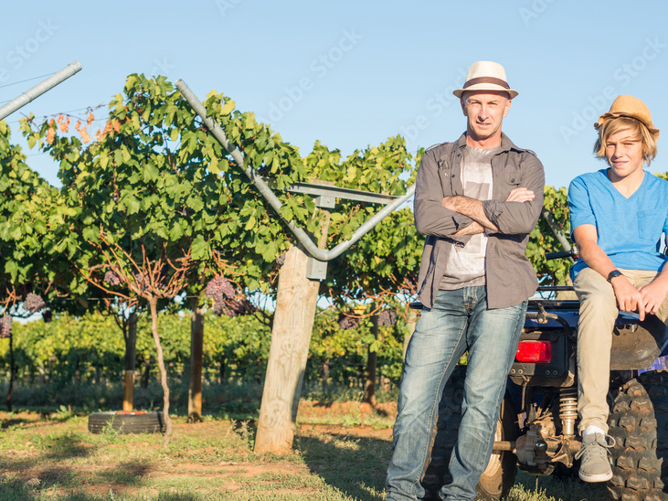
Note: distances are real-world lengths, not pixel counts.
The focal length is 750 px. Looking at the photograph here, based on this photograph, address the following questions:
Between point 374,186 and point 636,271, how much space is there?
612cm

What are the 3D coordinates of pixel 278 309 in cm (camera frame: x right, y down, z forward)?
(-56, 60, 758)

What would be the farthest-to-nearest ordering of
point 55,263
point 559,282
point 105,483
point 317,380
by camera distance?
1. point 317,380
2. point 559,282
3. point 55,263
4. point 105,483

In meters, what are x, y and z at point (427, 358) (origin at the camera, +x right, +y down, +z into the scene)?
(0.42, 0.48, 3.33)

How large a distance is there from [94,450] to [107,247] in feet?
8.50

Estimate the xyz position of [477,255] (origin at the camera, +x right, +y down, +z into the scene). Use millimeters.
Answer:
(651, 23, 3377)

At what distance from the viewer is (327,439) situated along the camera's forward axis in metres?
8.55

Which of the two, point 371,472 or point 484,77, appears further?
point 371,472

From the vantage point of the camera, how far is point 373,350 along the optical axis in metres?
12.2

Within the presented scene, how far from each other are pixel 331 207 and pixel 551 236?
5851 mm

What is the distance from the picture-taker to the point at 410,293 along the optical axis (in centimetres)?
1220

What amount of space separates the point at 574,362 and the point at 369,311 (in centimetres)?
926

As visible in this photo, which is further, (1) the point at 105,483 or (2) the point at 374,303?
(2) the point at 374,303

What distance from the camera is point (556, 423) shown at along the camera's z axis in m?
3.74

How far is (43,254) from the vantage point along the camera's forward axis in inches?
386

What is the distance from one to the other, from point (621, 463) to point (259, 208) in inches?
186

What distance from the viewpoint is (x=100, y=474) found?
18.3 feet

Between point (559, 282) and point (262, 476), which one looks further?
point (559, 282)

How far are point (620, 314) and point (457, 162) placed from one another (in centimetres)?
107

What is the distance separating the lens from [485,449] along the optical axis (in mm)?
3260

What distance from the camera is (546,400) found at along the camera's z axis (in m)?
3.95

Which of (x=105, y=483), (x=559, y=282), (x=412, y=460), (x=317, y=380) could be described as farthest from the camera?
(x=317, y=380)

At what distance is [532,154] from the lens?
352cm
